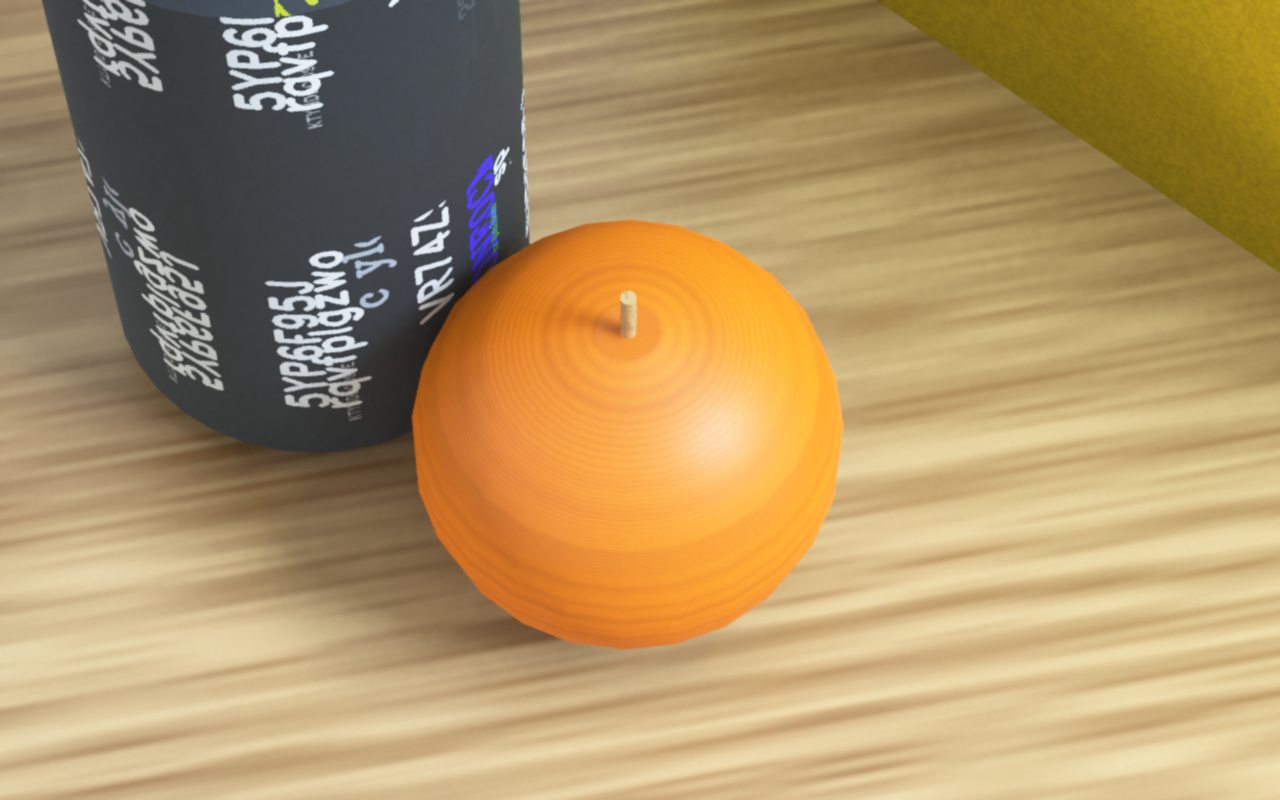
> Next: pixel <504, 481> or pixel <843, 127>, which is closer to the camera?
pixel <504, 481>
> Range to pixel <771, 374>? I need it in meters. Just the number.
0.526
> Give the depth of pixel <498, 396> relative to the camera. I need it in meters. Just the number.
0.522
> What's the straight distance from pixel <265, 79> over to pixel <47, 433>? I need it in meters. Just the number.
0.127
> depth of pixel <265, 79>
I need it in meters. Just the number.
0.482
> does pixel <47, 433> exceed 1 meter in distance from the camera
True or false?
False.
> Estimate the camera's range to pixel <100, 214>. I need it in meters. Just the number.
0.547
